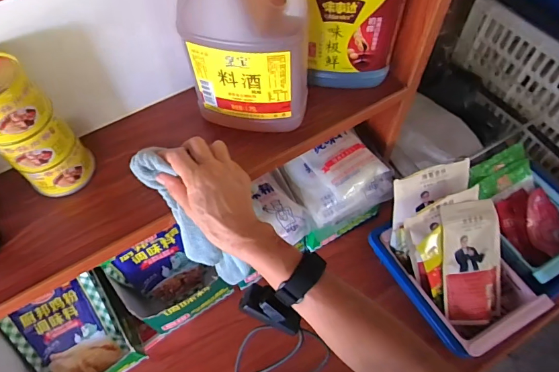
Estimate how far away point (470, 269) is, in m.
0.594
